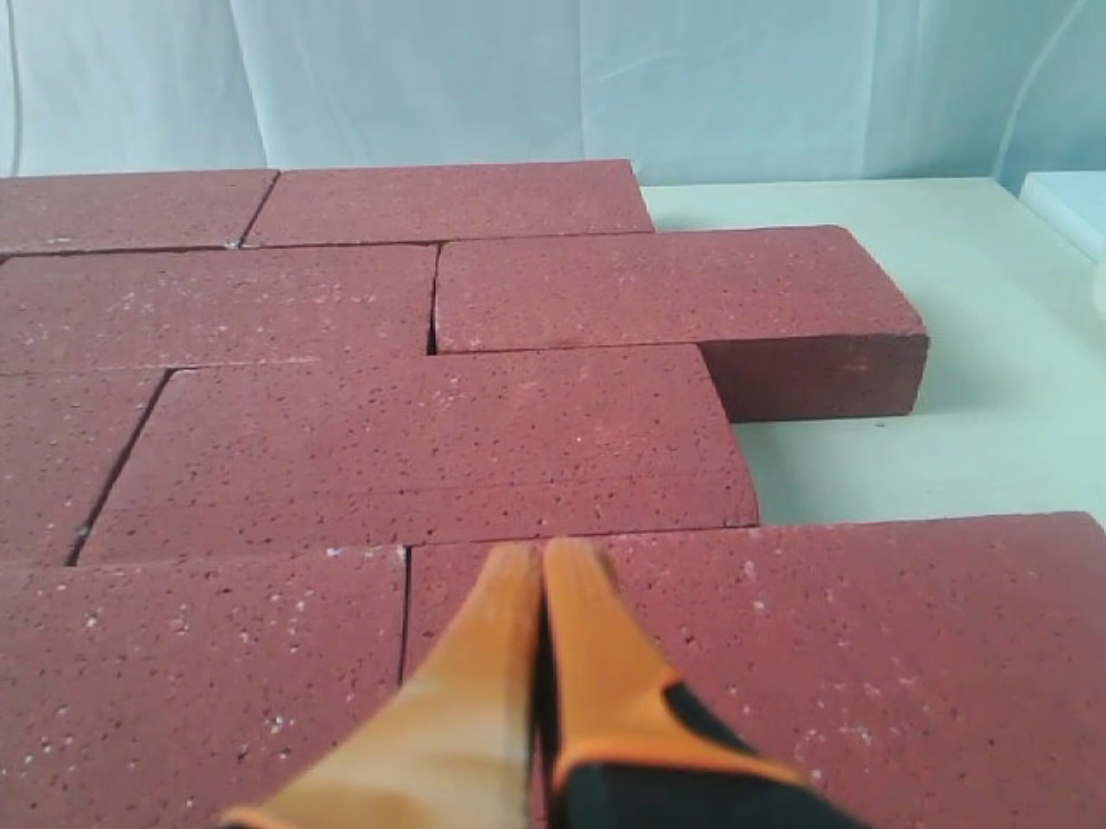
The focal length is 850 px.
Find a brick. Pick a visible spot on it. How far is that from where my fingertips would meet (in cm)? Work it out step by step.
Where the fingertips would meet: pixel (546, 604), depth ≈ 12.0 cm
Brick: pixel (800, 323), depth ≈ 40.4 cm
Ahead = object depth − fingertip depth = 40.4 − 12.0 = 28.4 cm
Right of the fingertips ≈ 11.9 cm
Down from the fingertips ≈ -5.8 cm
Straight-line distance = √(ahead² + right² + down²) = √(28.4² + 11.9² + (-5.8)²) = 31.3 cm
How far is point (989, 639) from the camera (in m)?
0.257
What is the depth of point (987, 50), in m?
0.629
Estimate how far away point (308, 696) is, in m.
0.243
